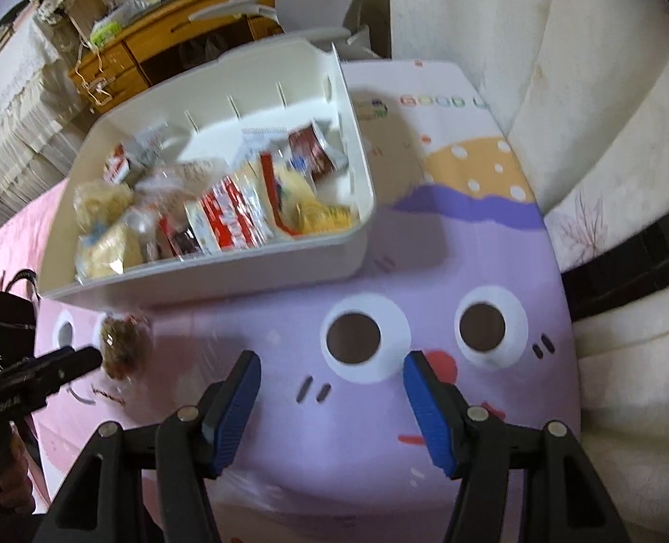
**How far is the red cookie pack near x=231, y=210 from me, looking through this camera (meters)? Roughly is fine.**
Around 0.18 m.

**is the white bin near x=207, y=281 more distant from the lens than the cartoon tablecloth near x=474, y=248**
No.

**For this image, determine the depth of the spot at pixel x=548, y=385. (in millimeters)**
Around 174 mm.

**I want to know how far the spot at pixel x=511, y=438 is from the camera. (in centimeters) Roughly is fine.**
Around 6 cm.

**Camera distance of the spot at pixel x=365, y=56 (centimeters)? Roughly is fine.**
Around 47 cm.

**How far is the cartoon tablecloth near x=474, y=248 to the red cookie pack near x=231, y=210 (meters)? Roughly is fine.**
Around 0.19 m.

